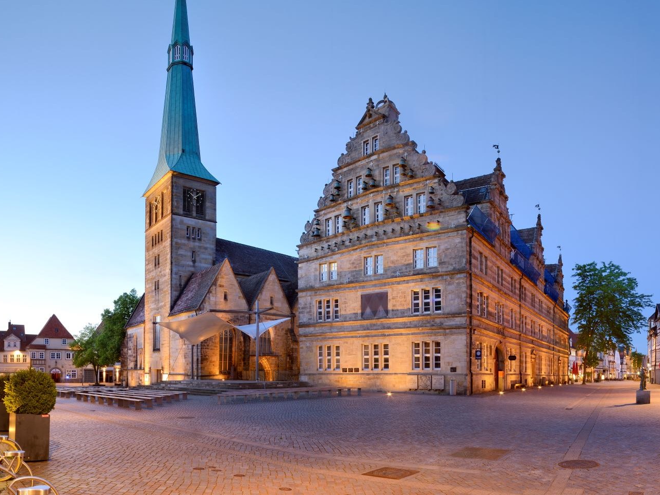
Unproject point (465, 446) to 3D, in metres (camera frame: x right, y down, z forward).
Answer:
(3.07, 4.51, 13.82)

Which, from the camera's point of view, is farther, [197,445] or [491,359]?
[491,359]

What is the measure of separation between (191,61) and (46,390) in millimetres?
55318

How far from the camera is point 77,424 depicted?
1917cm

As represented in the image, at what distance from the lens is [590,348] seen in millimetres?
59174

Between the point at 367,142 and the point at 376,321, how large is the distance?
12330 mm

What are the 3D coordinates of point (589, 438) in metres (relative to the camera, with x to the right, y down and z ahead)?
(6.43, 4.74, 15.30)

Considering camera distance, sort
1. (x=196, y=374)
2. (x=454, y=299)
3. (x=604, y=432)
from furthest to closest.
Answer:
(x=196, y=374)
(x=454, y=299)
(x=604, y=432)

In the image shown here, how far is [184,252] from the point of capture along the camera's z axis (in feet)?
185

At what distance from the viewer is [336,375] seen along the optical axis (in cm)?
4256

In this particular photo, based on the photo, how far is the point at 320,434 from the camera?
630 inches

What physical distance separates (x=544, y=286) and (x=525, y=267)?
45.7 ft

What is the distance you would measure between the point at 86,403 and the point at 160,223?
96.9 ft

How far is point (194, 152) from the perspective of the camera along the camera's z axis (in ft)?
197

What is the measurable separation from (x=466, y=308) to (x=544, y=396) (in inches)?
294

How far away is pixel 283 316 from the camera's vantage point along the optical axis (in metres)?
54.9

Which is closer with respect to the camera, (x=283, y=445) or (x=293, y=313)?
(x=283, y=445)

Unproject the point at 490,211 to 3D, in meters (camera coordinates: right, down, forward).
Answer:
(11.39, -2.56, 43.65)

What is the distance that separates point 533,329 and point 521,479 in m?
52.3

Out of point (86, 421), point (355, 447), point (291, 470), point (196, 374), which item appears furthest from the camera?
point (196, 374)

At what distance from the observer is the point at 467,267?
3659 centimetres

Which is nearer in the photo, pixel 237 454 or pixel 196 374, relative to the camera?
pixel 237 454

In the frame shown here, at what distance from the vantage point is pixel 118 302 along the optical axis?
228 feet
